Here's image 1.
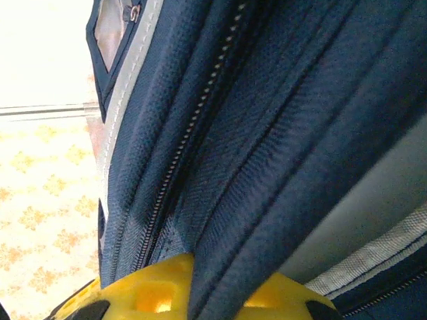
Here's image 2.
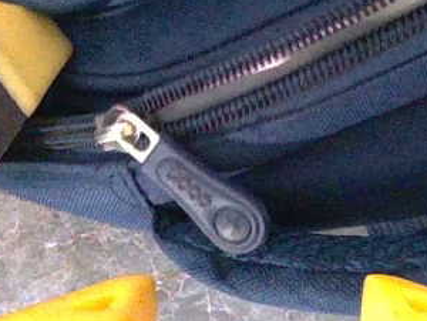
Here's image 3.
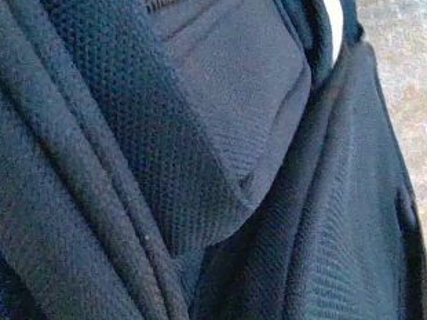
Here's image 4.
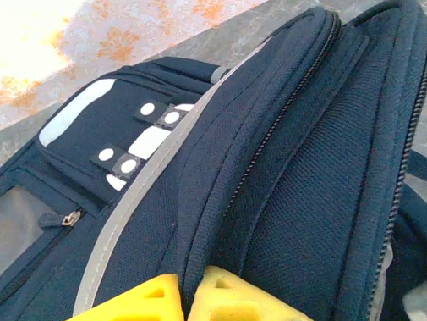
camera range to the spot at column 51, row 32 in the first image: 54.2 cm
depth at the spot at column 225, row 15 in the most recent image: 49.4 cm
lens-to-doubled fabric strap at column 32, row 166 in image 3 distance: 7.0 cm
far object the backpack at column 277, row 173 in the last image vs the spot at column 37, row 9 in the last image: the spot at column 37, row 9 in the last image
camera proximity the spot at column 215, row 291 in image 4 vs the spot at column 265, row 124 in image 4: the spot at column 215, row 291 in image 4
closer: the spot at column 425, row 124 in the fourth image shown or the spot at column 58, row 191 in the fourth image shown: the spot at column 58, row 191 in the fourth image shown
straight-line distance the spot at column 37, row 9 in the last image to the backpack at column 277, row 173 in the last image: 36.3 cm
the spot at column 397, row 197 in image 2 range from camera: 14.3 cm
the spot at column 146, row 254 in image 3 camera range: 8.0 cm
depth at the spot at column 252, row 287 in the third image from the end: 14.4 cm
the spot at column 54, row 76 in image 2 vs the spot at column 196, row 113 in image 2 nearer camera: the spot at column 196, row 113 in image 2
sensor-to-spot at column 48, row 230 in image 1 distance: 72.0 cm
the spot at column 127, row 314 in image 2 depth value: 8.0 cm
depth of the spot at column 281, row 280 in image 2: 14.1 cm
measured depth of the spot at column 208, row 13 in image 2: 13.9 cm
